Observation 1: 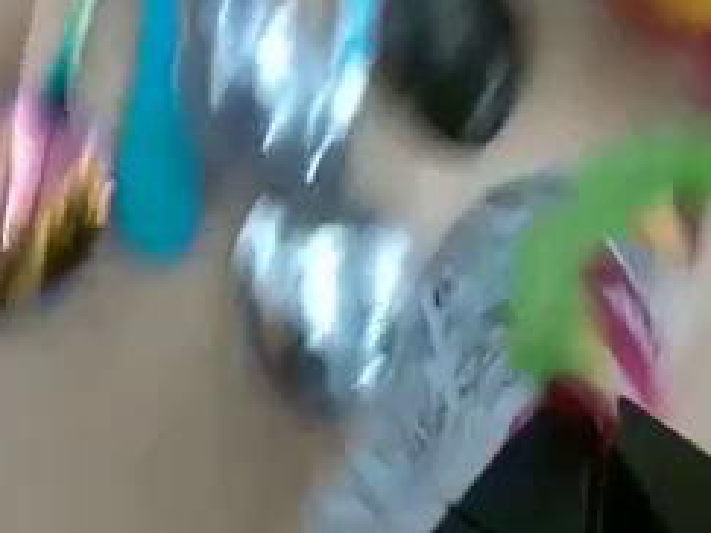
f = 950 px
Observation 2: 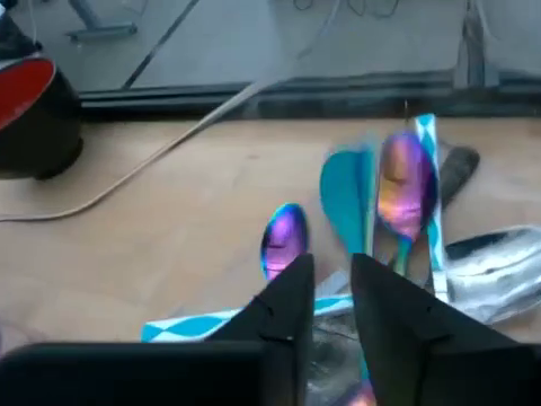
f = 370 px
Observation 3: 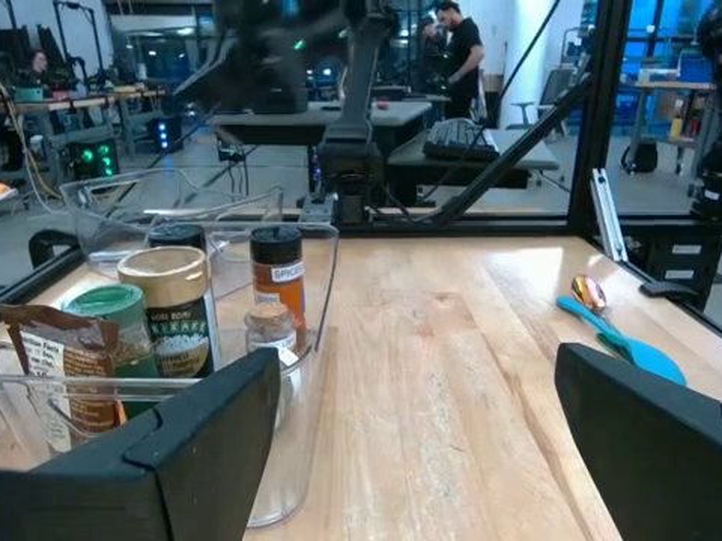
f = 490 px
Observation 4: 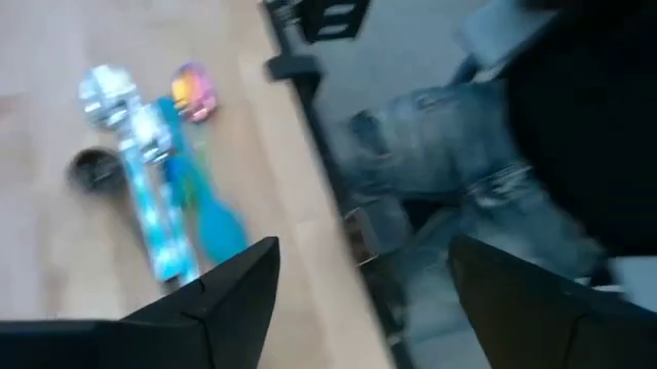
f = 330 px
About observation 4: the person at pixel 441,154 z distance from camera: 57 cm
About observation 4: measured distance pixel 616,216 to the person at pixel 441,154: 25 cm
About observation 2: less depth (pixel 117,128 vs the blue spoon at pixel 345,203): the blue spoon at pixel 345,203
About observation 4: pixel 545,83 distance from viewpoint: 49 cm
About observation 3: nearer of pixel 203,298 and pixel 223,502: pixel 223,502
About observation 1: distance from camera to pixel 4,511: 22 cm
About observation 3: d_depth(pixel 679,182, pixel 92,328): 401 cm
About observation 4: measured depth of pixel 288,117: 34 cm
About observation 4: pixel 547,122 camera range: 49 cm
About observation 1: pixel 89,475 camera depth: 23 cm
